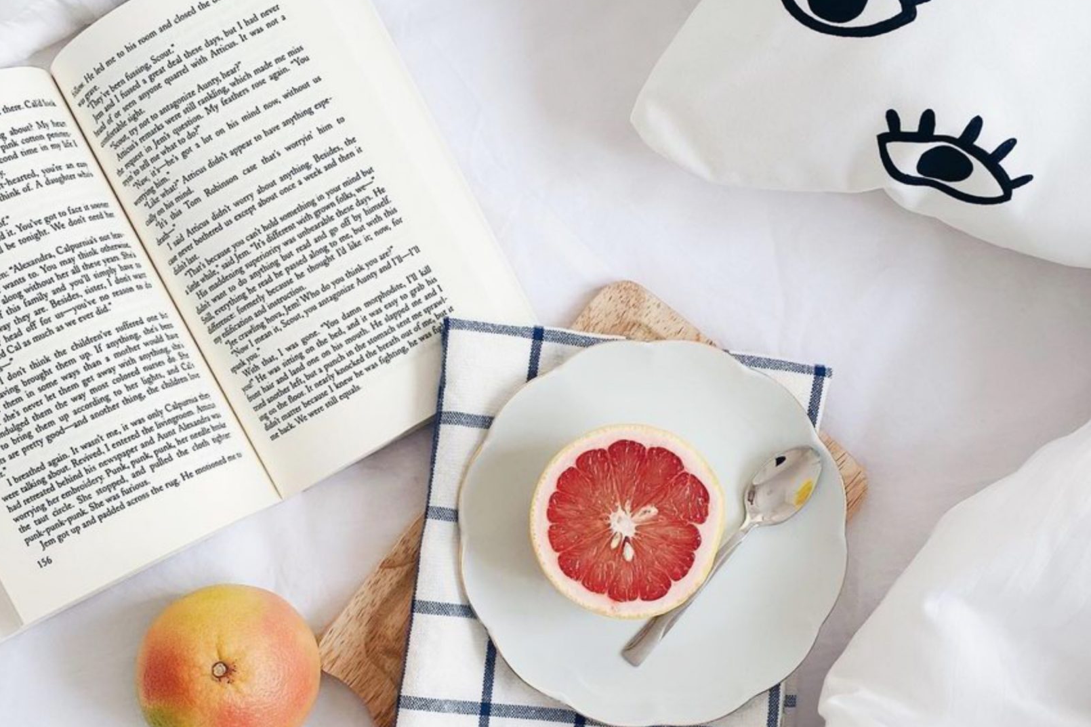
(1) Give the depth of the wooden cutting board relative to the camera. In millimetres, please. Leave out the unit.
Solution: 858
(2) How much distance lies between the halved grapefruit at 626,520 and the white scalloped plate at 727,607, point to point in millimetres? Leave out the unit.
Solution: 67
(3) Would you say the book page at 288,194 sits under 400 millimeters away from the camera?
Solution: No
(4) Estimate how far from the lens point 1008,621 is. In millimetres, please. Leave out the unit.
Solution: 777
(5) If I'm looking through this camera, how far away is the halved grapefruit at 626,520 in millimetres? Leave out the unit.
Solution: 805
